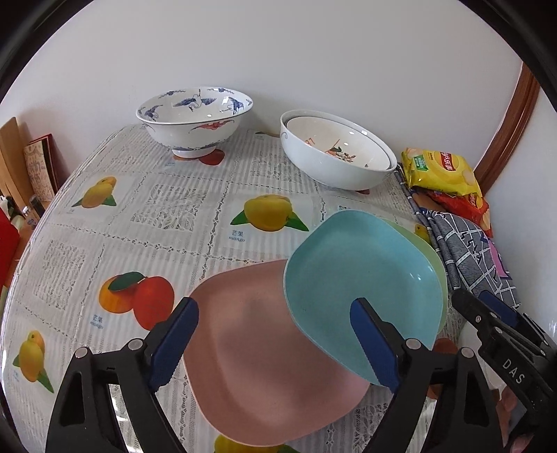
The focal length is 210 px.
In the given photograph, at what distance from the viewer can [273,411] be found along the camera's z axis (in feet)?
0.43

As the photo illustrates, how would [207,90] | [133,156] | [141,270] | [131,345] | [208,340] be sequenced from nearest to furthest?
[131,345] < [208,340] < [141,270] < [133,156] < [207,90]

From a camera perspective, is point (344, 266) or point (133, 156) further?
point (133, 156)

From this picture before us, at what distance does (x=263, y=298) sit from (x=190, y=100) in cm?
36.4

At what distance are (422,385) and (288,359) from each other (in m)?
0.13

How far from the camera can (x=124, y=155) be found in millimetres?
276

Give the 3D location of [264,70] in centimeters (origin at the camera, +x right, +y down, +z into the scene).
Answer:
(-1.9, -31.7, 30.2)

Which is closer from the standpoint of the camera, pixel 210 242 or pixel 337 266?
pixel 337 266

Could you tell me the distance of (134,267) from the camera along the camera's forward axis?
0.18 m

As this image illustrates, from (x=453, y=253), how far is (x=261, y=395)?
12.20 inches

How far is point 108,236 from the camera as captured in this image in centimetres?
19.1

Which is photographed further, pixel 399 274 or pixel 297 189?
pixel 297 189

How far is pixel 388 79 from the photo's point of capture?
0.29m

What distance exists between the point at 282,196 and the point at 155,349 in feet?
0.78

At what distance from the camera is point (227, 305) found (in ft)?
0.56

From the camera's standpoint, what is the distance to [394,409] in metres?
0.04

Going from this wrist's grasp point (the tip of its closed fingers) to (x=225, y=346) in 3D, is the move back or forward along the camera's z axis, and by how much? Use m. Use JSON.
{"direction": "forward", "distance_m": 0.026}

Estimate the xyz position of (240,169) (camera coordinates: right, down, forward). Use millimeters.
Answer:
(-50, -105, 296)

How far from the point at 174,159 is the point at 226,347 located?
0.907 ft

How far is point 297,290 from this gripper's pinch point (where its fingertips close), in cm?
2.4

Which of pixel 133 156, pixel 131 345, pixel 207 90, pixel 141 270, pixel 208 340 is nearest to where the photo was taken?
pixel 131 345

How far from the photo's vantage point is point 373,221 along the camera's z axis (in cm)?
19.5

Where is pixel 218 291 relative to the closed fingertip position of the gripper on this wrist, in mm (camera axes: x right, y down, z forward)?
(-46, 5, 37)

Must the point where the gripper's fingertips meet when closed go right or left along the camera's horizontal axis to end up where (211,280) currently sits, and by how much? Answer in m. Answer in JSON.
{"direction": "left", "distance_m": 0.050}

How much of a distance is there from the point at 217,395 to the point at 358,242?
0.595ft

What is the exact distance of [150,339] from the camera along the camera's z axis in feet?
0.23

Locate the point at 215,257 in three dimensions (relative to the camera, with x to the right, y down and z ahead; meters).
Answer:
(-0.059, 0.015, 0.207)
